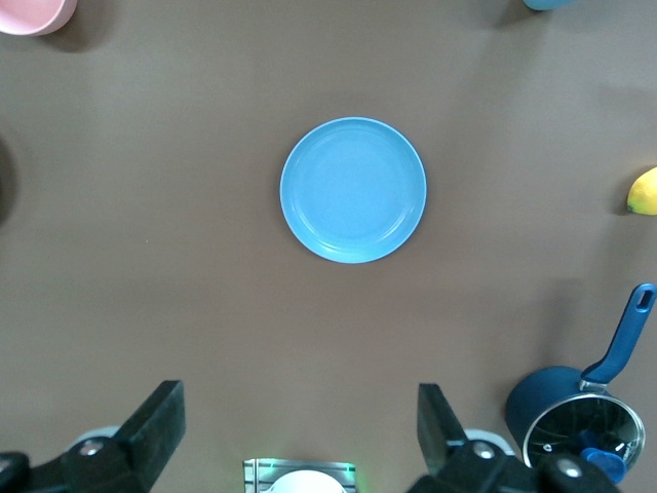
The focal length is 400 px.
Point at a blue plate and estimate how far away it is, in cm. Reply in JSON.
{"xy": [352, 180], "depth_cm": 55.3}
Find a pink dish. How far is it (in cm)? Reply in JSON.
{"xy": [24, 17], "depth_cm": 49.6}
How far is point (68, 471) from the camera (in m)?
0.097
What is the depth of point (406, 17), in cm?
50.3
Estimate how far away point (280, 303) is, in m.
0.609
